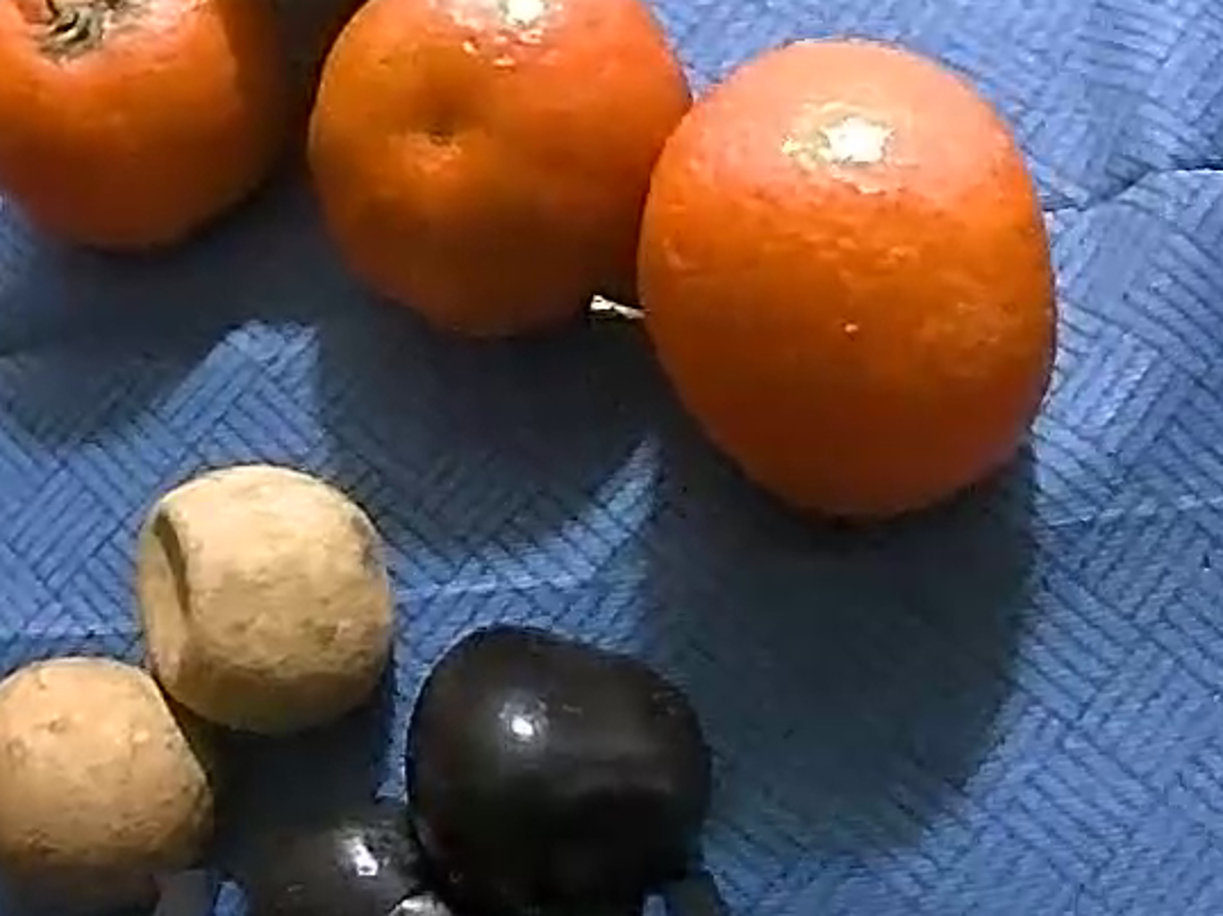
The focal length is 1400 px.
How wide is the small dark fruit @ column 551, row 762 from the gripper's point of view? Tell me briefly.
Around 2.6 centimetres, I'd say.
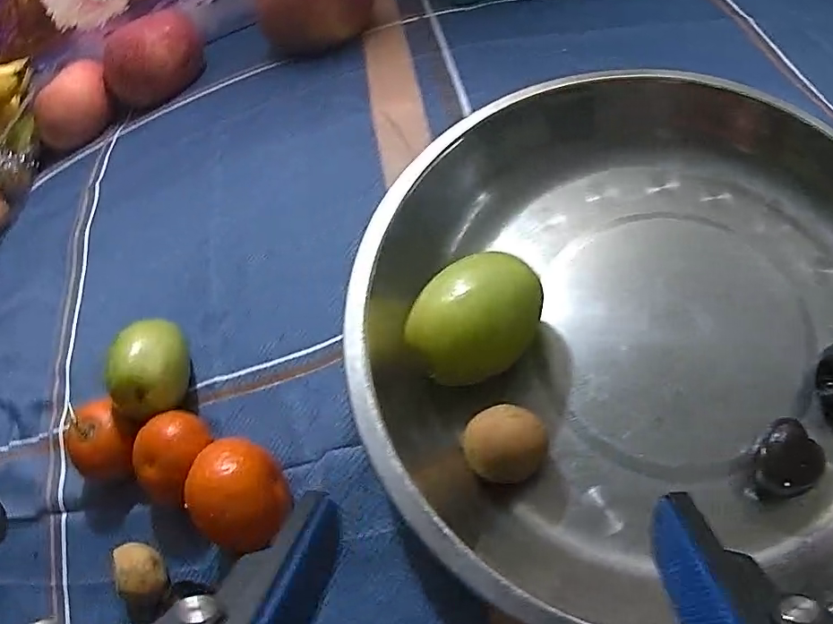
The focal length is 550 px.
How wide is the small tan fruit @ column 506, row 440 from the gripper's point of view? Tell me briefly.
Around 2.6 centimetres, I'd say.
